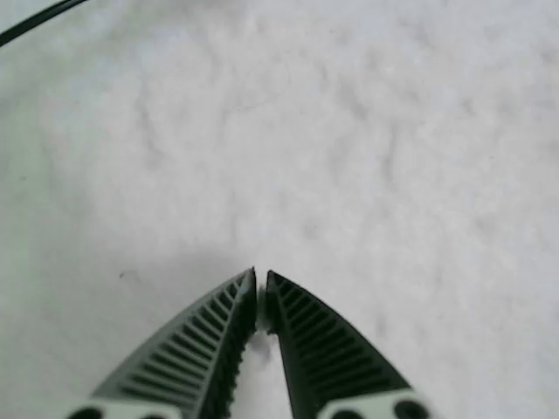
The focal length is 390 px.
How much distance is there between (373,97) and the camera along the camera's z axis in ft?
0.49

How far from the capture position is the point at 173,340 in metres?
0.09

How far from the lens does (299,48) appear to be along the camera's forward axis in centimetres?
15.4

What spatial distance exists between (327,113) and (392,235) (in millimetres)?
51

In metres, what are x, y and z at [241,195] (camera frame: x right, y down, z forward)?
(-0.014, -0.006, 0.144)

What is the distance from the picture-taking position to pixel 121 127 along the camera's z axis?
149 millimetres

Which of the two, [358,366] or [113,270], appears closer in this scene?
[358,366]

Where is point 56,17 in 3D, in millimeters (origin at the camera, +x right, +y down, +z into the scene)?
(-90, -77, 159)

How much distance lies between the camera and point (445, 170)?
14.5 cm

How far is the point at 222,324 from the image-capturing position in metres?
0.10

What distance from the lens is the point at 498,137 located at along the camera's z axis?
0.480 ft

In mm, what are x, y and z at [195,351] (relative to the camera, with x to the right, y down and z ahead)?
(-19, 32, 90)

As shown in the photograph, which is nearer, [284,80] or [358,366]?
[358,366]

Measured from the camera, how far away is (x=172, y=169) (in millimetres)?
147

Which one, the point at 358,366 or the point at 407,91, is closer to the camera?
the point at 358,366

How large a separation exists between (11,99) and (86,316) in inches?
3.52

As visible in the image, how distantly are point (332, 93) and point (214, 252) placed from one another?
0.245 feet

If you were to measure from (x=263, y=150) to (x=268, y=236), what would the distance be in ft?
0.11

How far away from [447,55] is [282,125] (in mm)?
70

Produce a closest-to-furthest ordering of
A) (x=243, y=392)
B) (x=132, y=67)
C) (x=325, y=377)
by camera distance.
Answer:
1. (x=325, y=377)
2. (x=243, y=392)
3. (x=132, y=67)

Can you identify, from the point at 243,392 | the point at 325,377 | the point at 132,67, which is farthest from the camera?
the point at 132,67

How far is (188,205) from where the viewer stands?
5.67 inches

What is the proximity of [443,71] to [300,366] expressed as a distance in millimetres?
124
